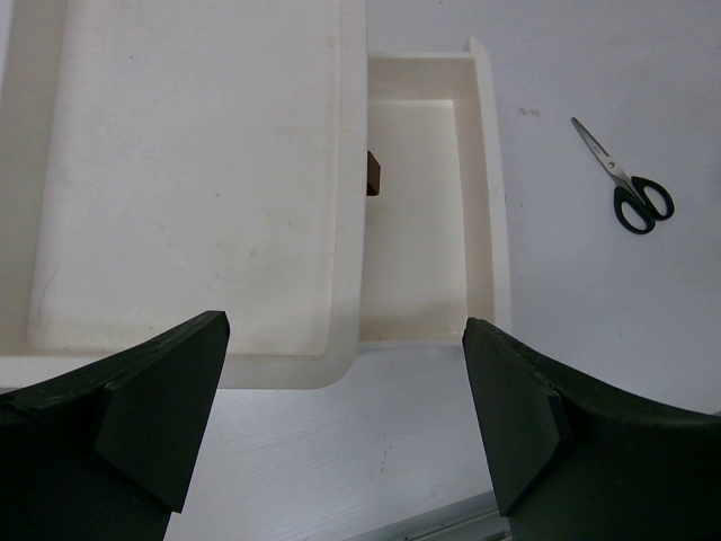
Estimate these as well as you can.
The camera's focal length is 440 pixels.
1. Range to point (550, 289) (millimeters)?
It's about 489mm away.
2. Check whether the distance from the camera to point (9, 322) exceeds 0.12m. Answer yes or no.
Yes.
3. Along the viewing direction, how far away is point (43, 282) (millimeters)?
About 240mm from the camera.
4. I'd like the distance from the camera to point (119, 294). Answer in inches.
9.5in.
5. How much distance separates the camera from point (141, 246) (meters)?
It's about 0.246m away.
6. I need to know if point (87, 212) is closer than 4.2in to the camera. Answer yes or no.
No.
